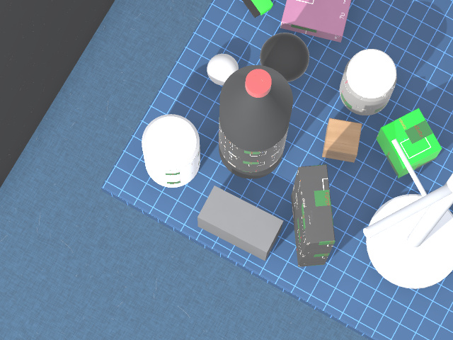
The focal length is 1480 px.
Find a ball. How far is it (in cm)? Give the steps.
Location: (221, 68)
Opposite edges: (210, 79), (231, 56)
Size in the image = sqrt((231 - 210)**2 + (79 - 56)**2) = 31 px
Actual size ~ 4.1 cm
Depth = focal length * actual size / size in the image = 1480 * 4.1 / 31 = 195.7 cm
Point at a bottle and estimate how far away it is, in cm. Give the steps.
Location: (254, 120)
Opposite edges: (219, 121), (289, 123)
Size in the image = sqrt((289 - 219)**2 + (123 - 121)**2) = 70 px
Actual size ~ 8.6 cm
Depth = focal length * actual size / size in the image = 1480 * 8.6 / 70 = 181.8 cm
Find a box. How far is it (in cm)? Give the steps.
Location: (410, 142)
Opposite edges: (395, 120), (421, 165)
Size in the image = sqrt((421 - 395)**2 + (165 - 120)**2) = 52 px
Actual size ~ 7.2 cm
Depth = focal length * actual size / size in the image = 1480 * 7.2 / 52 = 204.9 cm
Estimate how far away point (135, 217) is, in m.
2.843
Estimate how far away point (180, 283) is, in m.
2.815
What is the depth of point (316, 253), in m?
1.867
